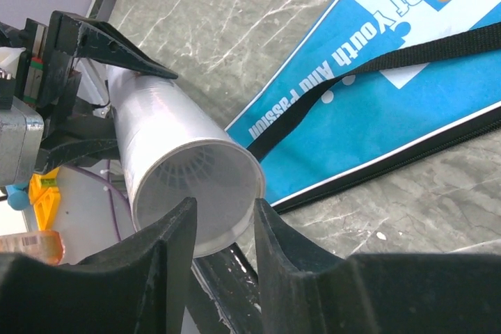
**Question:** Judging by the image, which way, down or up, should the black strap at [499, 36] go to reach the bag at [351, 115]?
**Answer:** Down.

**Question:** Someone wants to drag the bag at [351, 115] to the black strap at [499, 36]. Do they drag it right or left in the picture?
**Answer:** Right.

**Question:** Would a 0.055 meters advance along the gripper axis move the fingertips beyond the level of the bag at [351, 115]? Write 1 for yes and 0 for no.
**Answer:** 0

